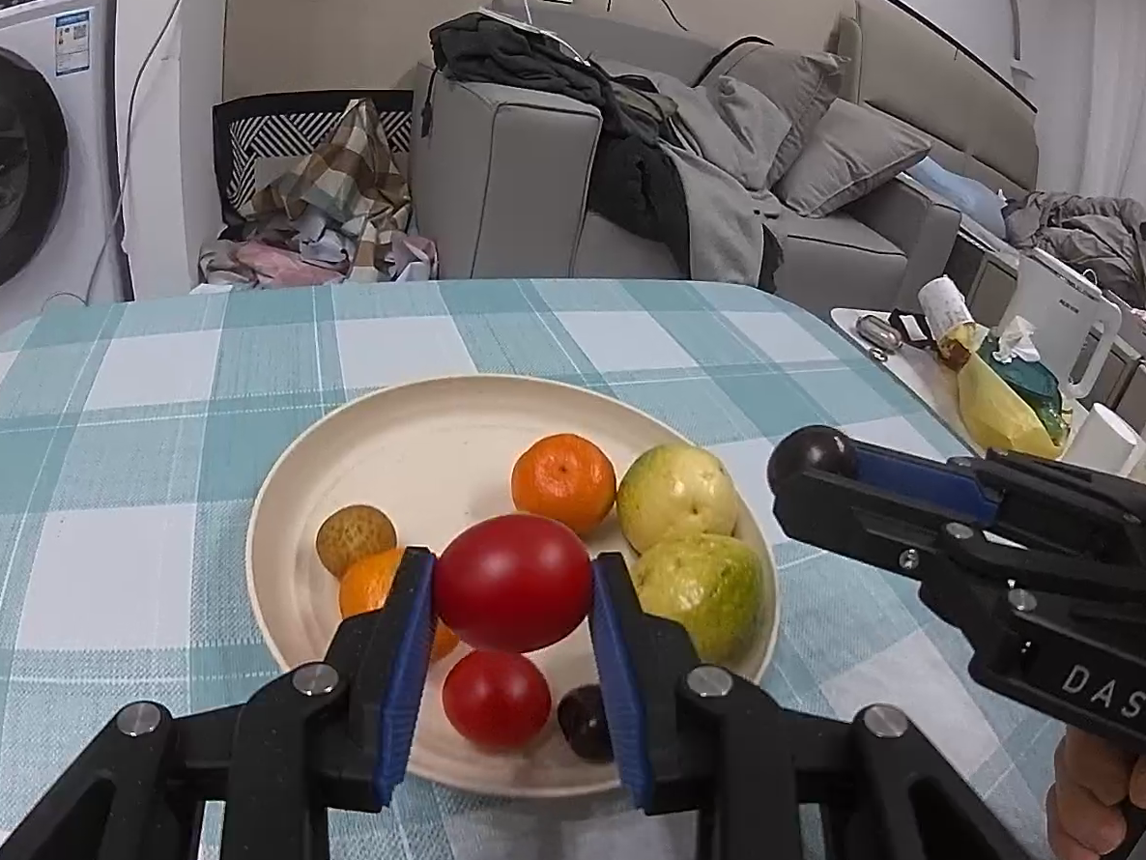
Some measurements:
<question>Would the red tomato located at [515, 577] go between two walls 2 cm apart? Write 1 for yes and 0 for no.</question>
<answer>0</answer>
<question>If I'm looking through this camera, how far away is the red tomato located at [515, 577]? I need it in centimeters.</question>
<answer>10.6 cm</answer>
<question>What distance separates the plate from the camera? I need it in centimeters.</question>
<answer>26.6 cm</answer>
